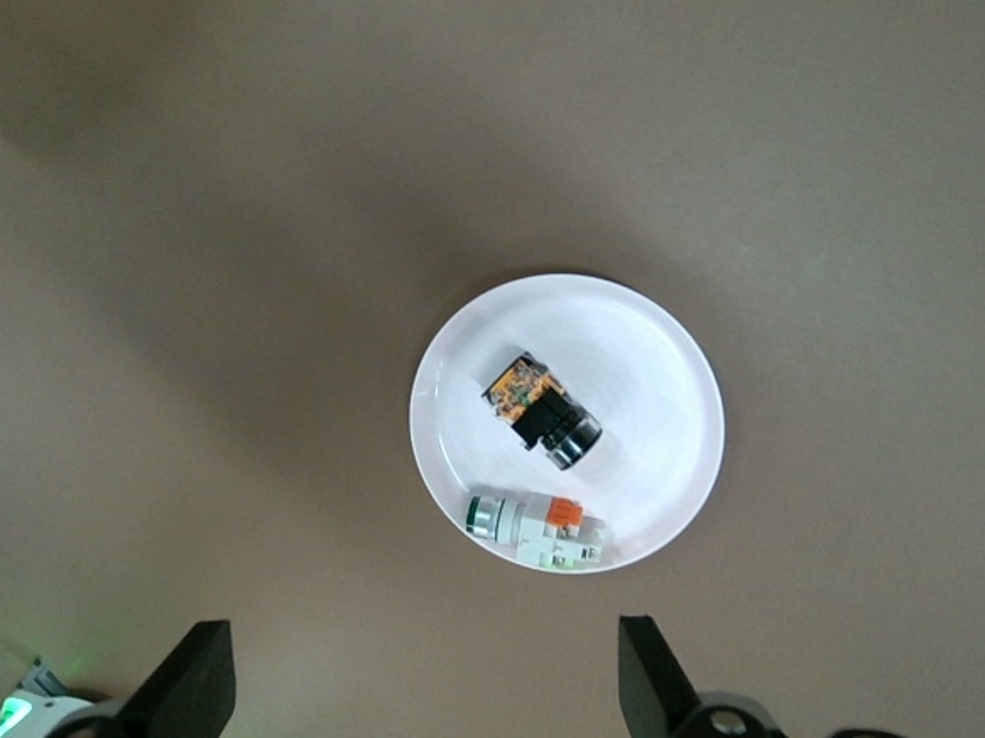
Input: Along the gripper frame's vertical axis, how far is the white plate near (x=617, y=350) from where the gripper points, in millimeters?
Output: Up by 58 millimeters
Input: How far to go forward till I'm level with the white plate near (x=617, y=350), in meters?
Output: 0.220 meters
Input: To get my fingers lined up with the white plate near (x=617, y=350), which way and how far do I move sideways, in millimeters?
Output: Right by 98 millimeters
